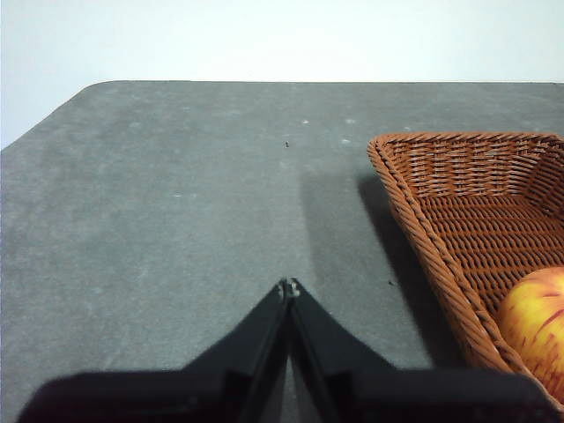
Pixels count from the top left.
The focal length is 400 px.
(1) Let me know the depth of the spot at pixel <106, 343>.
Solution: The depth is 249 millimeters.
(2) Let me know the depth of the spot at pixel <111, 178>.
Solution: The depth is 418 millimeters.
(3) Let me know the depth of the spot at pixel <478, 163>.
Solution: The depth is 386 millimeters.
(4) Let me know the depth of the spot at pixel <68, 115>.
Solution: The depth is 569 millimeters.
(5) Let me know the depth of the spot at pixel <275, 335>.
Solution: The depth is 98 millimeters.
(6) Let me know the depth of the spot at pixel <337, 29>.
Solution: The depth is 682 millimeters.
